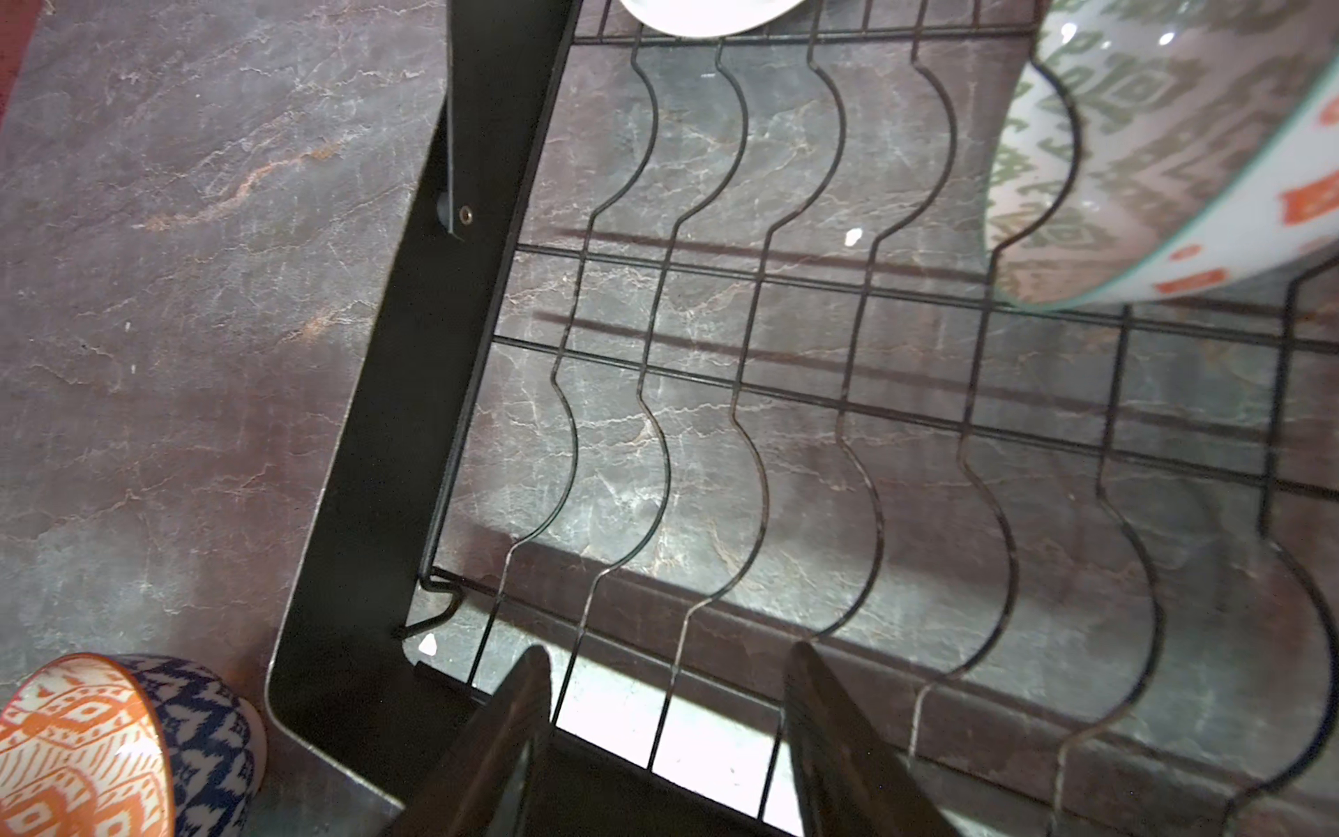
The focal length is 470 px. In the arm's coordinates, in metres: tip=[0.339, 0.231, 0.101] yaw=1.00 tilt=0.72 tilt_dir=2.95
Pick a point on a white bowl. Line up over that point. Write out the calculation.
White bowl: at (1141, 224)
Going straight down, the gripper lands at: (728, 595)
Offset right in the image ~ 0.128 m
Offset up in the image ~ 0.106 m
Image right, in the arm's axes = (cos(yaw), sin(yaw)) = (cos(1.00), sin(1.00)) = (0.540, 0.841)
Image up, in the arm's axes = (-sin(yaw), cos(yaw)) = (-0.841, 0.540)
Move = offset right * image right + offset up * image up = 0.128 * (0.540, 0.841) + 0.106 * (-0.841, 0.540) = (-0.020, 0.165) m
New position = tip + move = (0.339, 0.231) + (-0.020, 0.165) = (0.319, 0.396) m
Distance to move = sqrt((-0.020)**2 + 0.165**2) = 0.166 m
Lined up before the move (within 0.02 m)? 0.166 >= 0.02, so no
